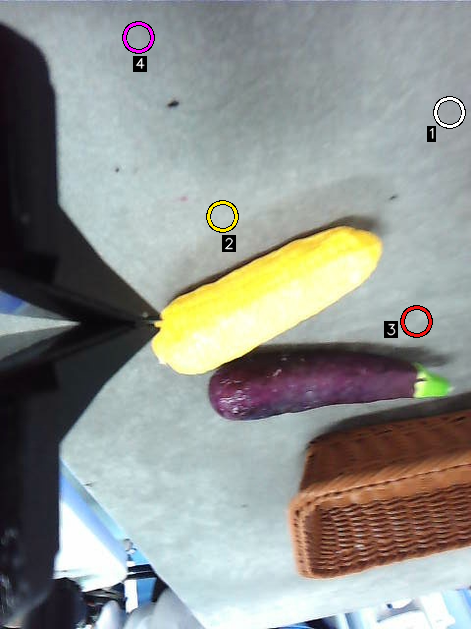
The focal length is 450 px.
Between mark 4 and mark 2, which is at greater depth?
mark 2

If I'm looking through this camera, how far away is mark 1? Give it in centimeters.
20.7

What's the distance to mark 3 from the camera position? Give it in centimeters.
30.3

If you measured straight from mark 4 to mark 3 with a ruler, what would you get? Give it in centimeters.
23.4

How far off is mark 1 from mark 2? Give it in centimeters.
11.6

